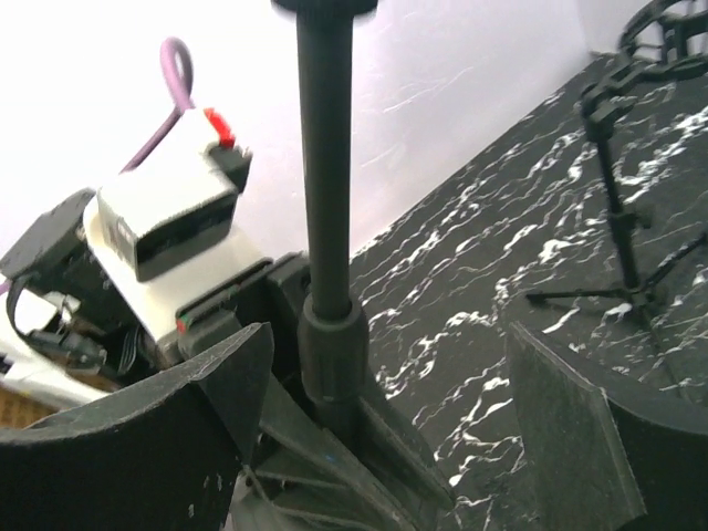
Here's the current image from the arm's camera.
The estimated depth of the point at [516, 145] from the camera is 0.757 m.
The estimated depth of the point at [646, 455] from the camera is 0.063 m.
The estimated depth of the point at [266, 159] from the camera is 0.730 m.
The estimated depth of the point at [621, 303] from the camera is 0.498 m.
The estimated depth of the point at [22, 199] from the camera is 0.644 m.
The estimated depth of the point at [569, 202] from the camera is 0.623 m.
